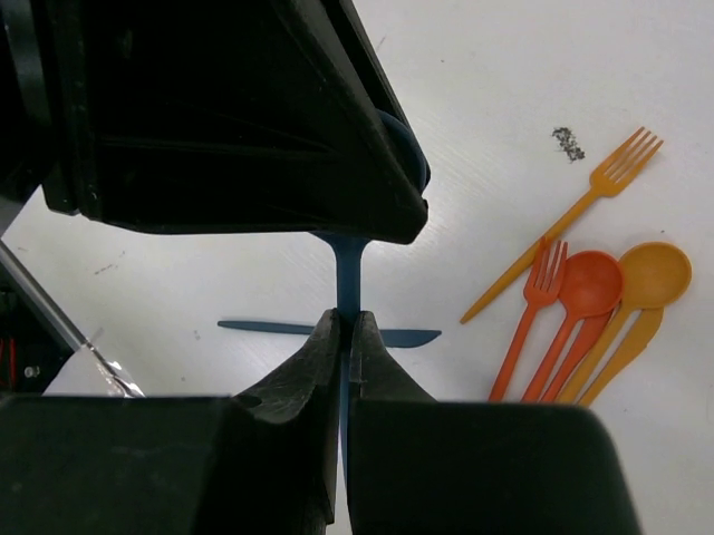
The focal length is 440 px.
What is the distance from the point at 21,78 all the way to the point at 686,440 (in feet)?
1.162

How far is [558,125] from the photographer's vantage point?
31.7 centimetres

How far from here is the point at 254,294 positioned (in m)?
0.372

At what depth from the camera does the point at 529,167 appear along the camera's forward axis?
319 millimetres

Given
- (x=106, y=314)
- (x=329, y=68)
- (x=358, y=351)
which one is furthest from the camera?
(x=106, y=314)

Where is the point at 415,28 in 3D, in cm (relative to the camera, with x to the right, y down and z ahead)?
(4.0, -19.5, 35.9)

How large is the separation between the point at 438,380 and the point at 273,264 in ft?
0.539

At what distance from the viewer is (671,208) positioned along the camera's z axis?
0.289 metres

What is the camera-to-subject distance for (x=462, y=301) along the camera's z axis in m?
0.321

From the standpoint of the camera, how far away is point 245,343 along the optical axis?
0.369m

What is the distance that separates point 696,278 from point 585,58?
0.173 meters

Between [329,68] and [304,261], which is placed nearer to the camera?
[329,68]

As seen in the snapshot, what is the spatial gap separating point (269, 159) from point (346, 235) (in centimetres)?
3.6

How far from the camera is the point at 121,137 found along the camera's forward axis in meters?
0.080

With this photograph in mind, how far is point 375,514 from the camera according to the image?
28mm

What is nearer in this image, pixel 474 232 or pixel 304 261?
pixel 474 232

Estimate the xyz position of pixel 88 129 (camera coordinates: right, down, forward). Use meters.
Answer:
(-0.048, -0.023, 0.075)

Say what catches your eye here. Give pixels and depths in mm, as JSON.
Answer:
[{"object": "dark blue knife", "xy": [268, 328], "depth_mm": 363}, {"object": "dark blue spoon", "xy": [349, 268], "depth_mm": 131}]
